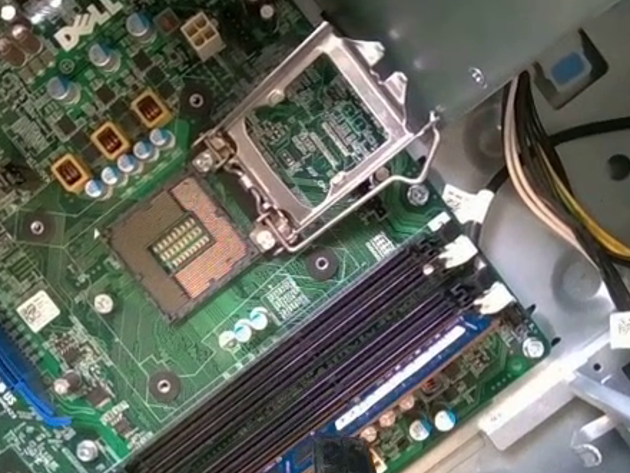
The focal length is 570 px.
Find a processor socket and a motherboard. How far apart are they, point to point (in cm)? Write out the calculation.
Processor socket: pixel (179, 238), depth ≈ 21.0 cm
Motherboard: pixel (29, 217), depth ≈ 20.9 cm
Gap in the image plane ≈ 5.7 cm
Depth gap = 21.0 - 20.9 = 0.1 cm
Distance = √(gap in the image plane² + depth gap²) = √(5.7² + 0.1²) = 5.7 cm
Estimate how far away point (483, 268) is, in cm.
19.5
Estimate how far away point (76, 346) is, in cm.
21.3
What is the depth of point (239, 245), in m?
0.208
